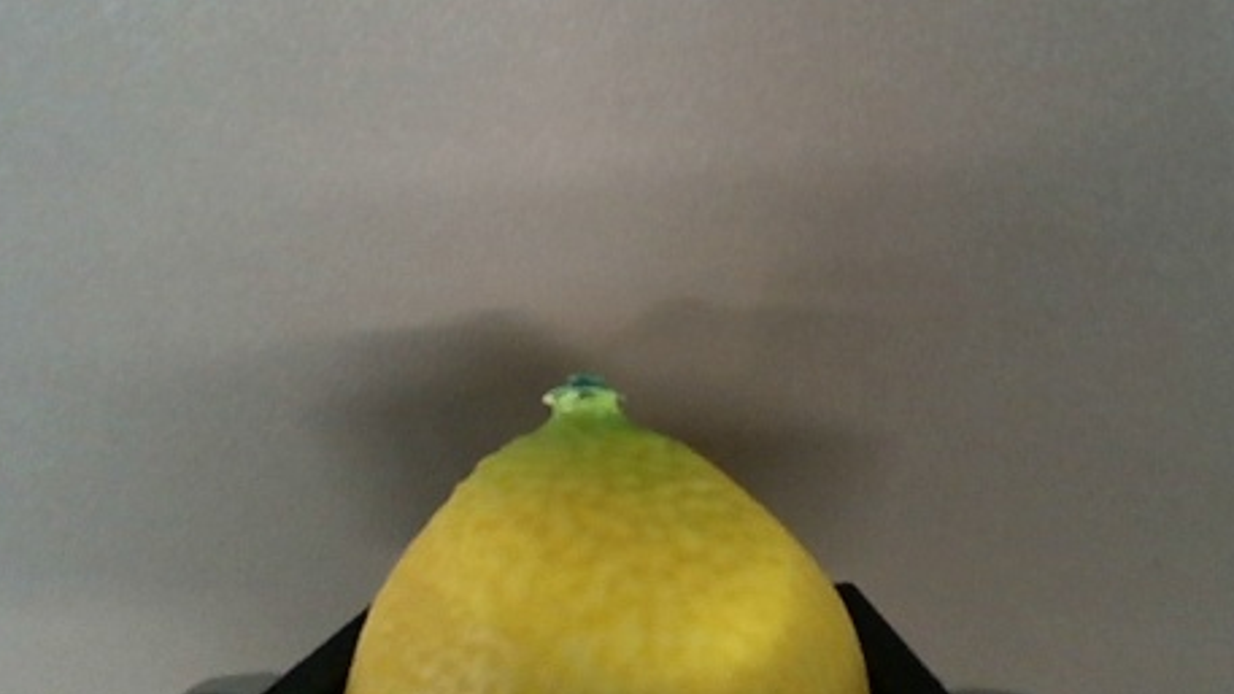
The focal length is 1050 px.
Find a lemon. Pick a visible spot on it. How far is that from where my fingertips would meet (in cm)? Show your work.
Where the fingertips would meet: pixel (634, 642), depth ≈ 16.4 cm
Lemon: pixel (611, 668), depth ≈ 9.6 cm
Ahead = object depth − fingertip depth = 9.6 − 16.4 = -6.8 cm
Right of the fingertips ≈ 0.2 cm
Down from the fingertips ≈ -2.4 cm
Total distance = √(ahead² + right² + down²) = √((-6.8)² + 0.2² + (-2.4)²) = 7.2 cm
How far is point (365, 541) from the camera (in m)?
0.166
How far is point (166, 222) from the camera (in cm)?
14.2
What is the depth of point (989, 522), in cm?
16.5
